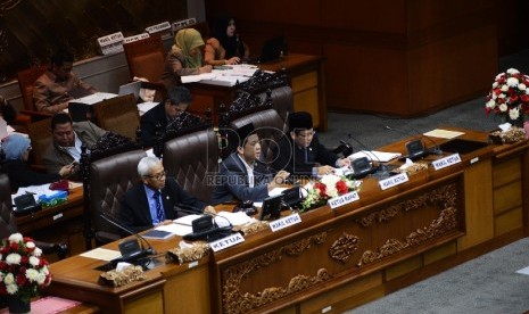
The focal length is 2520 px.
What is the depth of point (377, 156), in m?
17.38
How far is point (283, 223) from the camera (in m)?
14.65
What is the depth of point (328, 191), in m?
15.41
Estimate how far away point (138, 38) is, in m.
24.56
